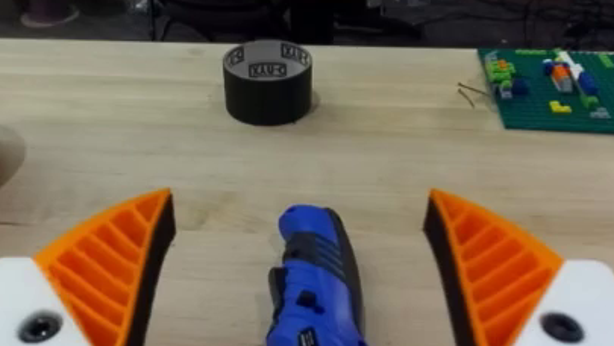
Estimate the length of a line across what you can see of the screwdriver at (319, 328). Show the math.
Actual size ≈ 5.3 cm
Edge pixels: (269, 328), (363, 328)
Apparent size = 363 - 269 = 94 px
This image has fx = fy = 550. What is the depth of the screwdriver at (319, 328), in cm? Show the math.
Distance = focal length × actual size / apparent size = 550 × 5.3 / 94 = 31.0 cm
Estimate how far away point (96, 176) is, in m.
0.46
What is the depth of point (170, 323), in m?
0.35
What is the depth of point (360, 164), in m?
0.48
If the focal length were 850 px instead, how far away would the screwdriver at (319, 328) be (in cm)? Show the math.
Distance = focal length × actual size / apparent size = 850 × 5.3 / 94 = 47.9 cm
